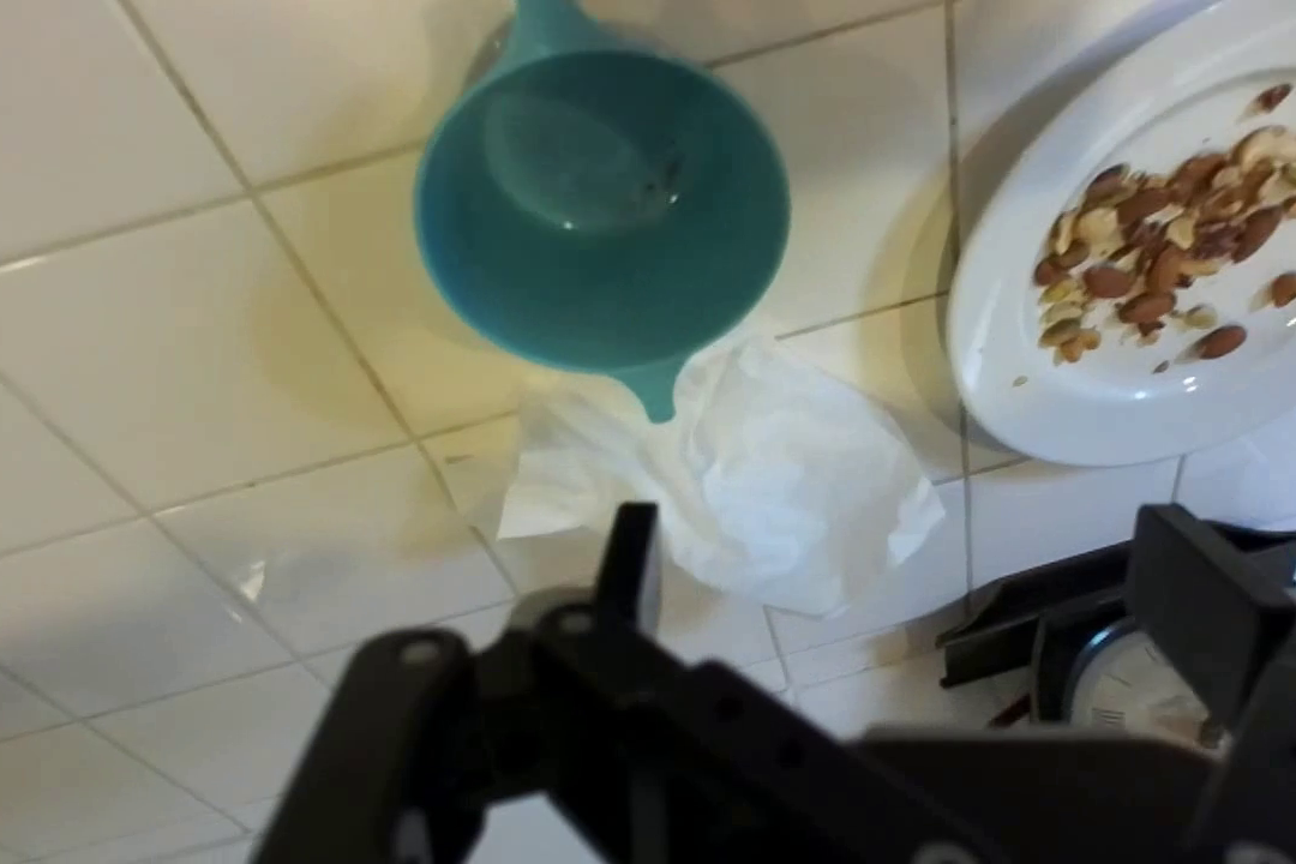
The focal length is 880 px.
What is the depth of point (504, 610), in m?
0.426
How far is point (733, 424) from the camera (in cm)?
35.8
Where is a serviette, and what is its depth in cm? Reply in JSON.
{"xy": [793, 493], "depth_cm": 36.9}
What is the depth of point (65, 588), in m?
0.366
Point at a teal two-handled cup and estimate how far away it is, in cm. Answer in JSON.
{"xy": [600, 215], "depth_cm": 29.1}
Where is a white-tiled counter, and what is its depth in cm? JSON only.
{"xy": [156, 348], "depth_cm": 30.0}
